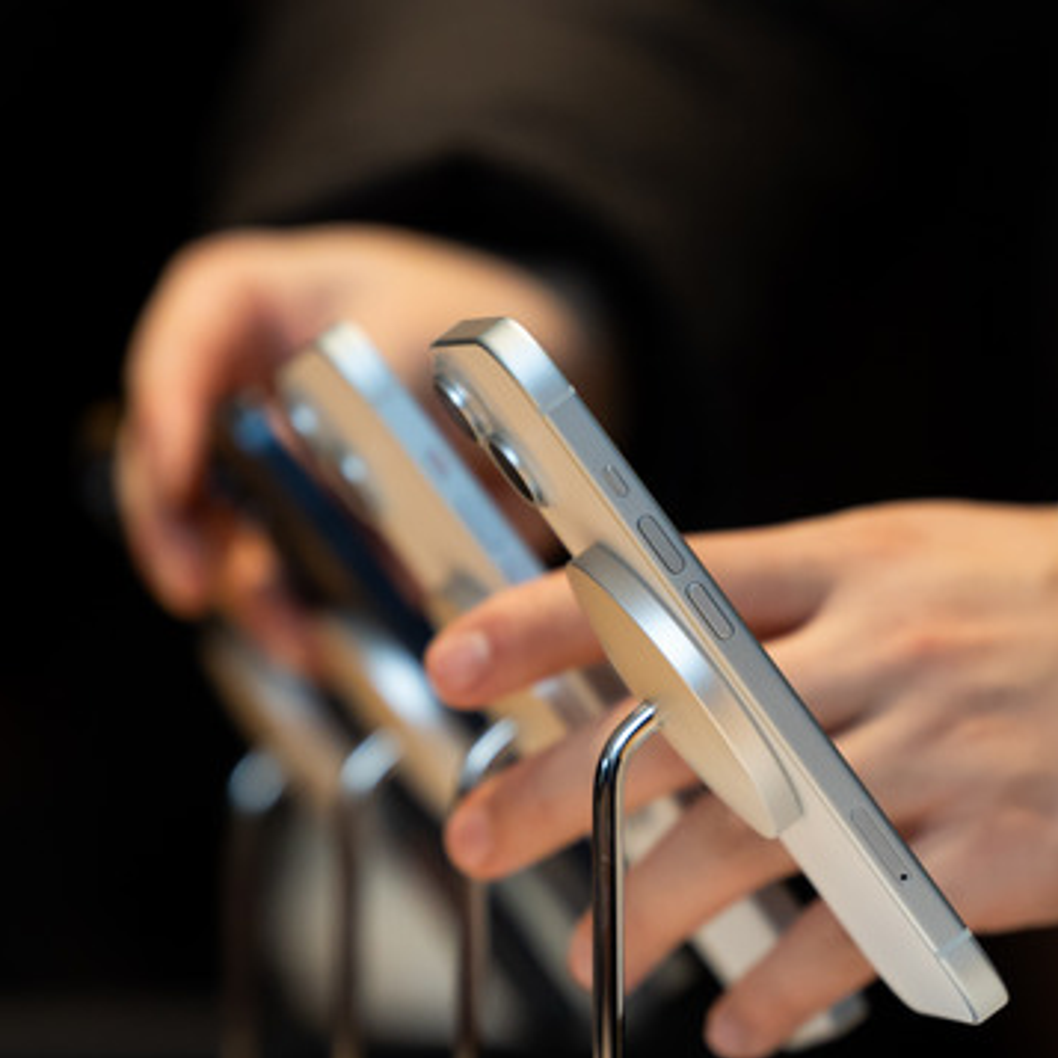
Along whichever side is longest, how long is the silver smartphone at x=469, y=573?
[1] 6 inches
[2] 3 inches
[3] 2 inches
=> [1]
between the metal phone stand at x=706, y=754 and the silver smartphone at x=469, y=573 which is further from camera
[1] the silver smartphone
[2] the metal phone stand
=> [1]
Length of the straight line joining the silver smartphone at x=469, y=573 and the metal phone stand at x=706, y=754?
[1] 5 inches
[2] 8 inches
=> [1]
